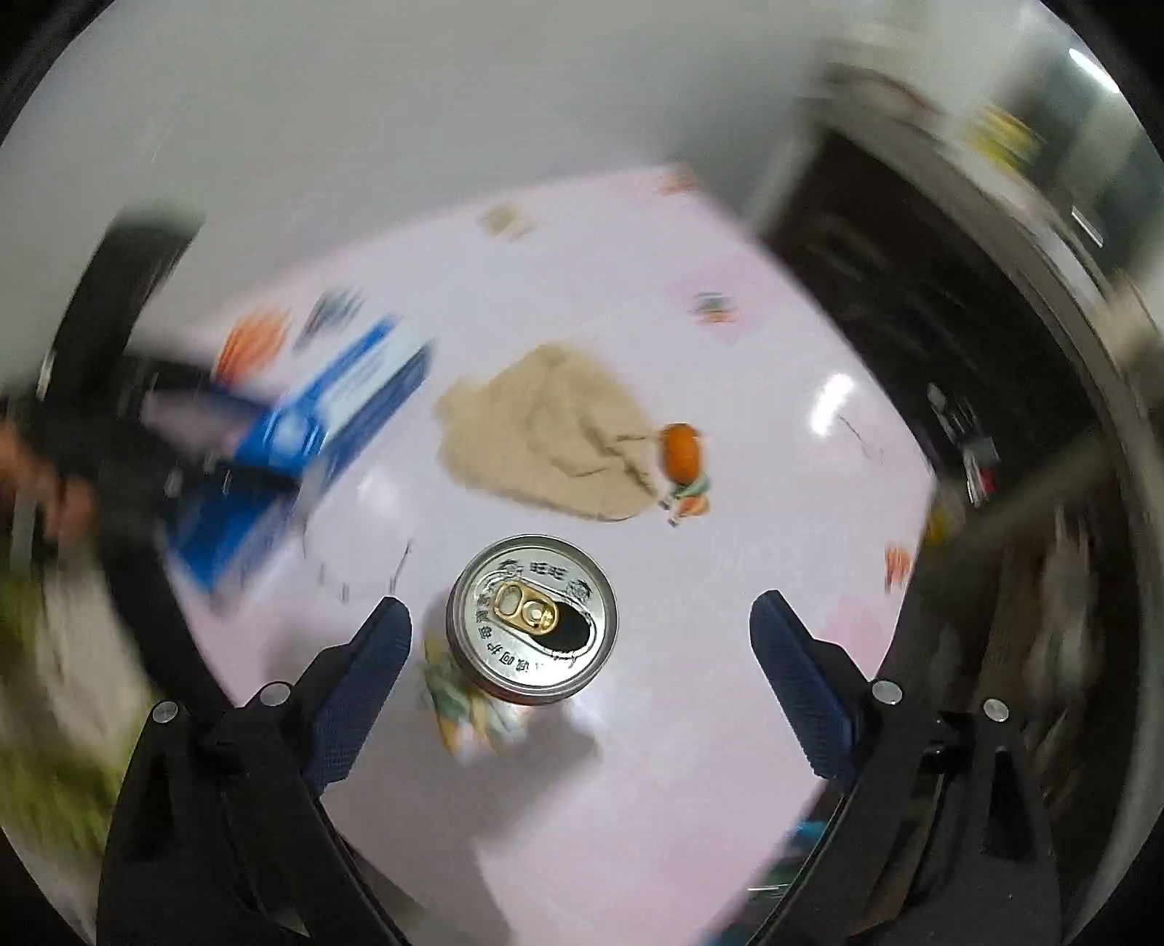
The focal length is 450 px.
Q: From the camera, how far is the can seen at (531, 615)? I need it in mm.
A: ~147 millimetres
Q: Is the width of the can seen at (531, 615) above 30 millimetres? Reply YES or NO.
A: YES
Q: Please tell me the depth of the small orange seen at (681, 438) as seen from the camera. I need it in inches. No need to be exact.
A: ~11 inches
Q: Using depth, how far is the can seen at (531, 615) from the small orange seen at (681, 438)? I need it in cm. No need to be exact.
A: ~18 centimetres
